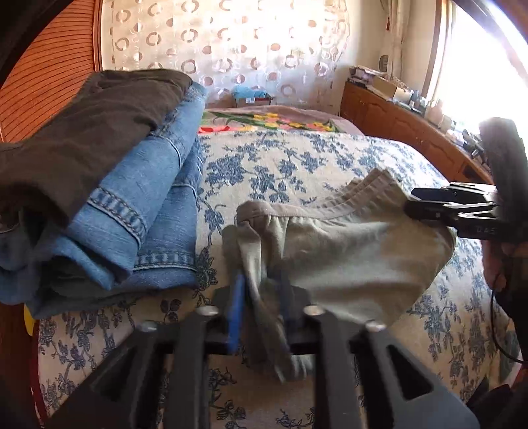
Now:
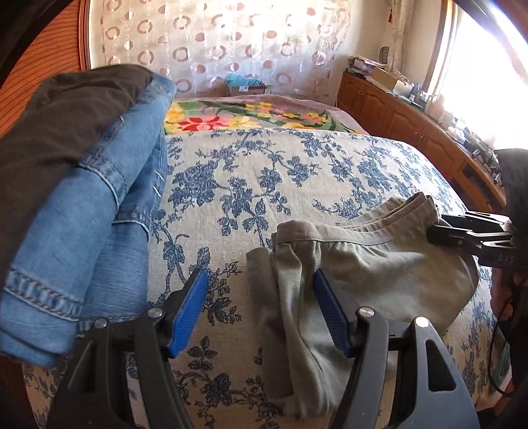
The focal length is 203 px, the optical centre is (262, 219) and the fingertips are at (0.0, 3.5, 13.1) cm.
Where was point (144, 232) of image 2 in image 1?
[193, 195]
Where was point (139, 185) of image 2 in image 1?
[188, 162]
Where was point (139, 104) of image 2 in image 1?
[184, 101]
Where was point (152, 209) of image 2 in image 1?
[197, 182]
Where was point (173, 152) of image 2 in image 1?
[203, 147]
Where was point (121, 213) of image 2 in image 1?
[176, 179]
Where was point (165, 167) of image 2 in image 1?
[201, 155]
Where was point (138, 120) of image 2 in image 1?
[187, 112]
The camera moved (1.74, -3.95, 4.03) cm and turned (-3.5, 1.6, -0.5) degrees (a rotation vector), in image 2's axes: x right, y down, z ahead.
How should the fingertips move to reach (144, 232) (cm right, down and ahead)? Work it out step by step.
Match in image 1: (193, 195)
Lens distortion: large, but it has little effect on this depth
With the camera's turn undone = (193, 195) rotated by (3.5, -1.6, 0.5) degrees = (186, 181)
Disparity in y = 181 − 232 = -51 px
Pixels from centre = 181 − 219 = -38 px
Depth = (focal length × move down − pixels from centre × move ahead) / disparity = (203 × (-3.95) − (-38) × 4.03) / (-51) = (-801.85 − (-153.14)) / (-51) = -648.71 / (-51) = 12.7 cm
Right of the camera ≈ -8.5 cm
Down from the camera ≈ 1.0 cm
Offset = (right, down, depth) − fingertips = (-8.5, 1.0, 12.7) − (0.0, 3.5, 13.1) = (-8.5, -2.5, -0.4) cm
Between the fingers? no
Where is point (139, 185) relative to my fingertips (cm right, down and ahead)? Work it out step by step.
Match in image 1: (188, 162)
Lens distortion: too large to triangulate
Depth by eye ≈ 13.1 cm
Right of the camera ≈ -9.3 cm
Down from the camera ≈ -2.5 cm
Offset = (right, down, depth) − fingertips = (-9.3, -2.5, 13.1) − (0.0, 3.5, 13.1) = (-9.3, -6.0, 0.0) cm
Between the fingers? no
